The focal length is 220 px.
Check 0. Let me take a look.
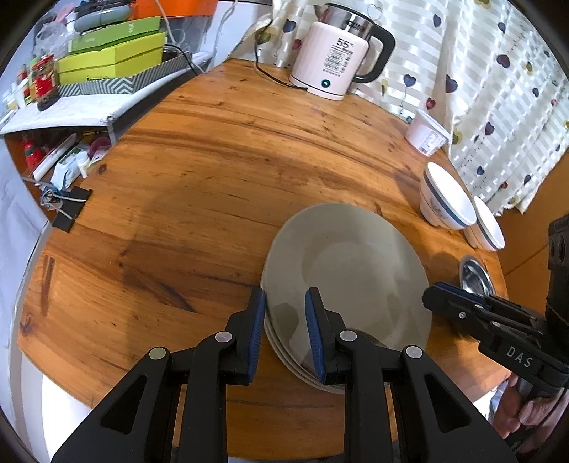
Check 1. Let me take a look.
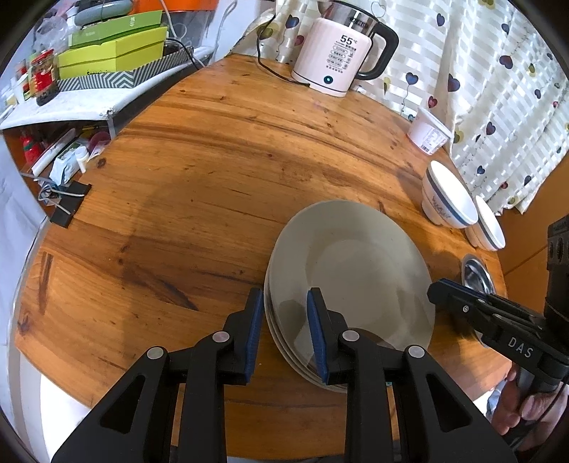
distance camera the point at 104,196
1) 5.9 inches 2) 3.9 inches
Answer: 1)
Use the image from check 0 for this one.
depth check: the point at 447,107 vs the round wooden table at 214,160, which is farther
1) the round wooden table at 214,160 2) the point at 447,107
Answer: 2)
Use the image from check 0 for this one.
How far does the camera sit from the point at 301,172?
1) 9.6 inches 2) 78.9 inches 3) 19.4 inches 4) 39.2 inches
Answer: 1)
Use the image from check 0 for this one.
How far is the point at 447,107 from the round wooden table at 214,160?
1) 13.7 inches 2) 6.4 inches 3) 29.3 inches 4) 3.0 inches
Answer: 3)
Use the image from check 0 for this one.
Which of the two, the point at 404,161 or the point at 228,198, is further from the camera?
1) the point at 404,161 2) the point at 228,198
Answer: 1)
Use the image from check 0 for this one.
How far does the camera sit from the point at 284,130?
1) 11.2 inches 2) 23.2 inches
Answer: 1)
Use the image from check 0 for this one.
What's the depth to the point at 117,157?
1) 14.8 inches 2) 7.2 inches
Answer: 2)
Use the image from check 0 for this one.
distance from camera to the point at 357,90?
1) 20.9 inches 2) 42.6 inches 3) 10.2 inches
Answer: 1)
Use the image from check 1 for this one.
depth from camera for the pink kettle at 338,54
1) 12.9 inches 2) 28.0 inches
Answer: 1)
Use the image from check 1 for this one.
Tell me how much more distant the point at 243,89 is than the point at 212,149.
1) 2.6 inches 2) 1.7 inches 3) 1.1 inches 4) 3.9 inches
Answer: 4)
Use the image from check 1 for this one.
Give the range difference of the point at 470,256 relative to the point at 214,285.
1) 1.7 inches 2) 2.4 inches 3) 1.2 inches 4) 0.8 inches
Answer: 2)
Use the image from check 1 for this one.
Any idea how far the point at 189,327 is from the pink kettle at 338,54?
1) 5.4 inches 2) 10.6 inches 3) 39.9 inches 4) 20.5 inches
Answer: 4)
